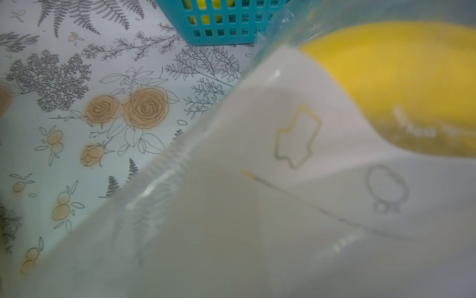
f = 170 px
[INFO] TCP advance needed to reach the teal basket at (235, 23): 0.118 meters
